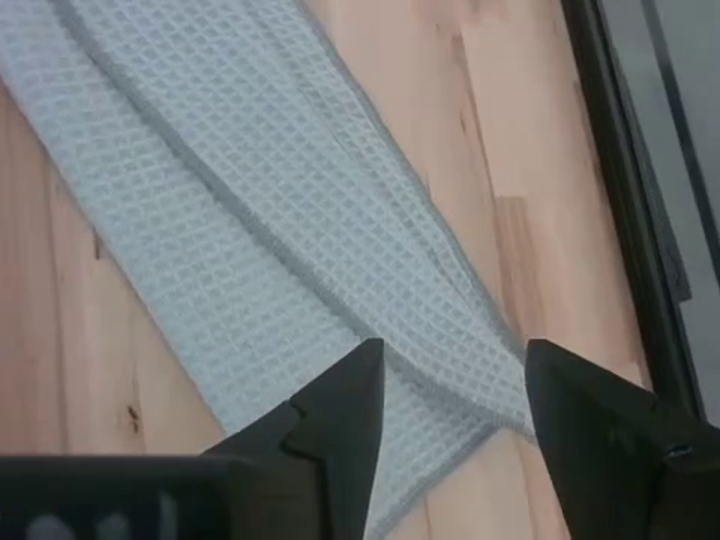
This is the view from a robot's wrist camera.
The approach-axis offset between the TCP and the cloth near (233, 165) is 14.8 cm.
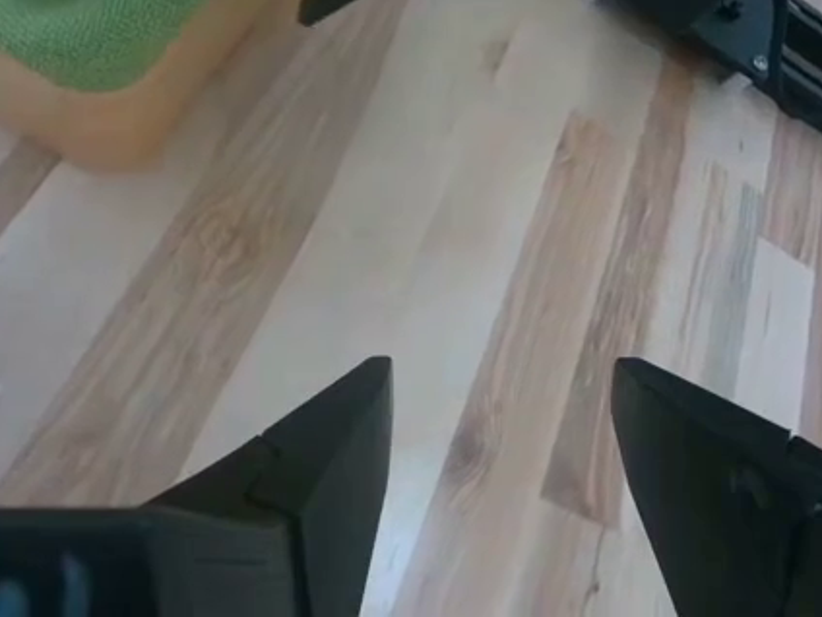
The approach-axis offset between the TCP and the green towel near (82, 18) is 8.5 cm.
